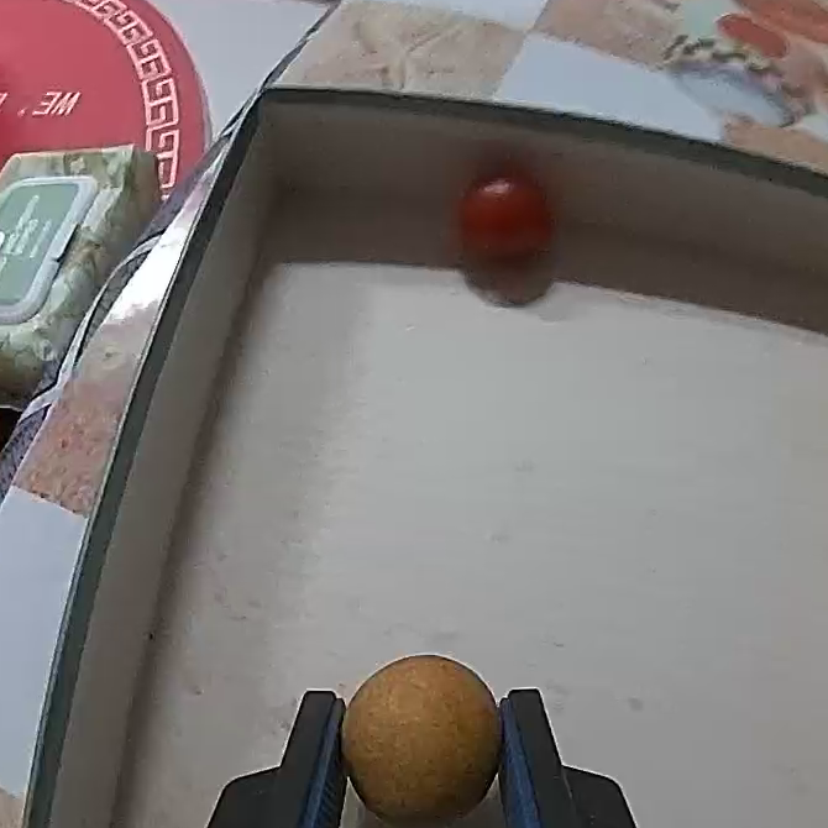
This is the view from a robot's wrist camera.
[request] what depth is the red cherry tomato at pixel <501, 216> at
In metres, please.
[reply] approximately 0.159 metres
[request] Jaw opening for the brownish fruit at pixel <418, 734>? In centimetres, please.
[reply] approximately 2.3 centimetres
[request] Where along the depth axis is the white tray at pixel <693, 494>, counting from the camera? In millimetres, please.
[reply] approximately 154 millimetres
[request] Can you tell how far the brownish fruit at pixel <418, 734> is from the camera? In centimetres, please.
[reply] approximately 10.5 centimetres
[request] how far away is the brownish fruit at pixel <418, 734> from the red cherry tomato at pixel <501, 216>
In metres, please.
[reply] approximately 0.113 metres
